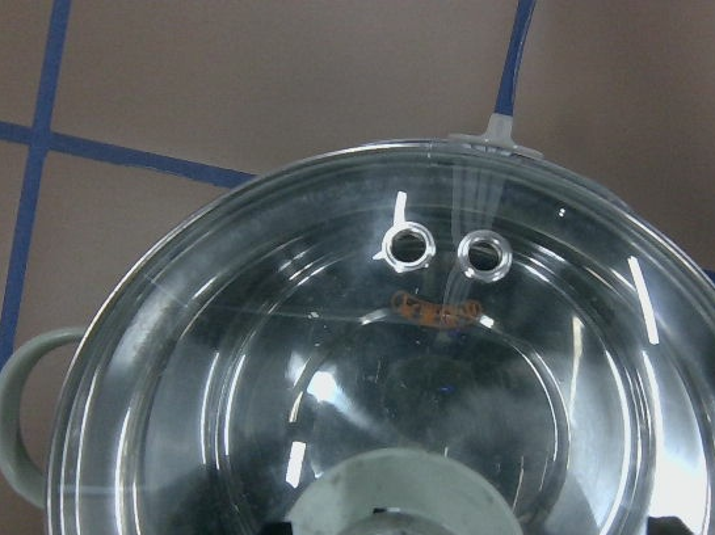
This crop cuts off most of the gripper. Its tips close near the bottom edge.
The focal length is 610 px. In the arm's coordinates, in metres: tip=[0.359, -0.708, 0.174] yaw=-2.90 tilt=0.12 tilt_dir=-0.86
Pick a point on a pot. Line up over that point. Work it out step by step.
Pot: at (428, 241)
Spot straight below the gripper: (466, 534)
Gap right in the picture ≈ -0.010 m
Gap up in the picture ≈ 0.083 m
Picture right, in the arm's axes = (cos(yaw), sin(yaw)) = (cos(-2.90), sin(-2.90)) = (-0.971, -0.239)
Picture up, in the arm's axes = (-sin(yaw), cos(yaw)) = (0.239, -0.971)
Move = gap right × picture right + gap up × picture up = -0.010 × (-0.971, -0.239) + 0.083 × (0.239, -0.971) = (0.030, -0.078) m
New position = tip + move = (0.359, -0.708) + (0.030, -0.078) = (0.389, -0.786) m
Distance to move = √(0.030² + (-0.078)²) = 0.084 m
Lined up already (within 0.02 m)? 0.084 ≥ 0.02, so no
